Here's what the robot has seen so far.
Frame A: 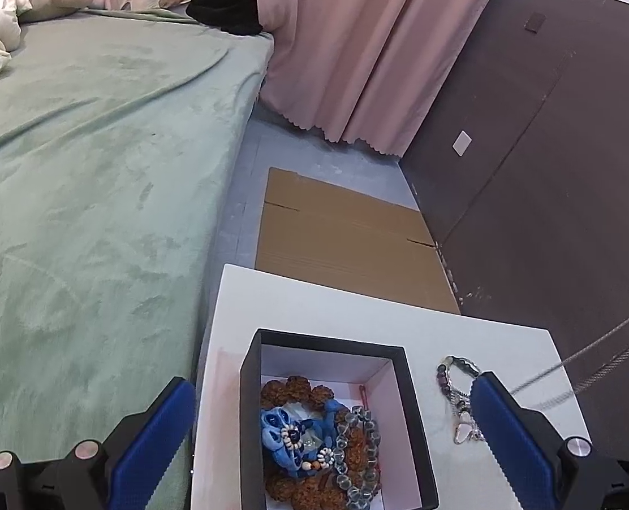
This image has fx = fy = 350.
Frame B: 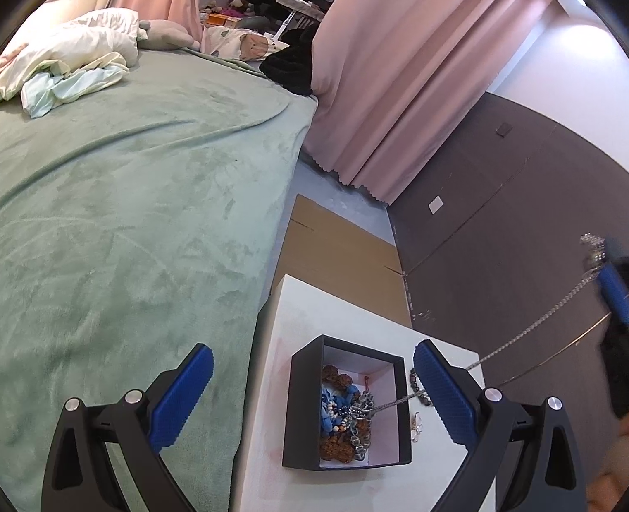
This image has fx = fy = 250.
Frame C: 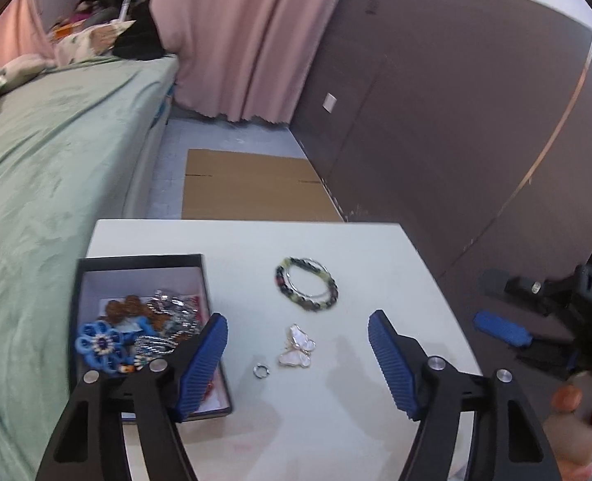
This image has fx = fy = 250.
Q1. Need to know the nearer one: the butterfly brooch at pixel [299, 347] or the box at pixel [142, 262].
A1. The box.

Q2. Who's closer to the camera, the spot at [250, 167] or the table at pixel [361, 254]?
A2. The table at pixel [361, 254].

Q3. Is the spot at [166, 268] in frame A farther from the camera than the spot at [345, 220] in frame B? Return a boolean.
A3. False

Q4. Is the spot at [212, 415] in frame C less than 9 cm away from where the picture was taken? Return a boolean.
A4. False

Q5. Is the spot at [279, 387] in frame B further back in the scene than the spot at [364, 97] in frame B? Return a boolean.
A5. False

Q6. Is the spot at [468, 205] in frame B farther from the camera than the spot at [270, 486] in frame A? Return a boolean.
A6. True

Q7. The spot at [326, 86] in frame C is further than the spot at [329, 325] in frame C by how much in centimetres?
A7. 99.0 cm.

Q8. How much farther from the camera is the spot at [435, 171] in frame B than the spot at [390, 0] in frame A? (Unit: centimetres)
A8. 30.5 cm.

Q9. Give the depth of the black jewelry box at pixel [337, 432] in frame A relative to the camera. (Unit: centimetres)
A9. 20.6 cm.

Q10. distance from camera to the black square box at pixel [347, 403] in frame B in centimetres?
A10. 22.2 cm.

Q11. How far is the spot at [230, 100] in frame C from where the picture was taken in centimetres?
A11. 135.1 cm.

